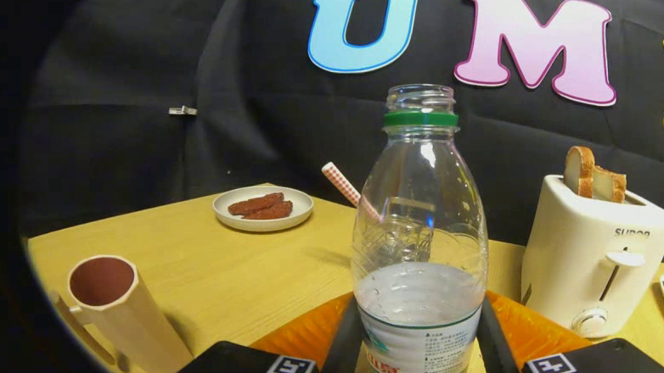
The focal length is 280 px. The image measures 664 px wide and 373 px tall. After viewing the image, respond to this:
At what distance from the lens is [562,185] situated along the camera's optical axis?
0.234 meters

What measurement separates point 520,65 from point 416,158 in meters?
0.506

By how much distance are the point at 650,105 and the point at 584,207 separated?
46.7cm

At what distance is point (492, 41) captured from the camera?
16.33 inches

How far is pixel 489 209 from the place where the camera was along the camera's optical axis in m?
0.494

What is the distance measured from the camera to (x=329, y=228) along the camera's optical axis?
0.487 metres

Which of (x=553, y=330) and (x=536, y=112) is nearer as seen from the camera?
(x=553, y=330)

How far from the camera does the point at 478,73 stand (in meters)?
0.448

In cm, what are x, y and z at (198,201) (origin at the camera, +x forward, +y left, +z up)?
(62.9, 33.6, -4.1)

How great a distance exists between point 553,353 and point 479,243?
0.059 meters

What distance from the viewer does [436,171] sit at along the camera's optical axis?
0.094 meters

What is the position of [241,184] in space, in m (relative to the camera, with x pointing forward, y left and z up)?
(0.967, 0.330, 0.007)

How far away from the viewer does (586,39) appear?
29.8 centimetres

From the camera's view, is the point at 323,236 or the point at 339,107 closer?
the point at 323,236

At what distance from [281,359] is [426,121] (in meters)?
0.110

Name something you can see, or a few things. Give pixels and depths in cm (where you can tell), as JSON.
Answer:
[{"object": "orange mat", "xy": [295, 332], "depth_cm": 10.2}, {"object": "white toaster", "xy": [593, 257], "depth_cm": 14.1}, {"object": "checked straw", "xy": [342, 185]}, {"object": "clear plastic bottle", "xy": [419, 239]}, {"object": "cream cup", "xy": [113, 310]}, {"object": "wooden table", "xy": [227, 273], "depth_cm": 33.4}]

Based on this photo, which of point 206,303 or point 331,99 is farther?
point 331,99

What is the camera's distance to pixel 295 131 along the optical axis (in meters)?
0.755
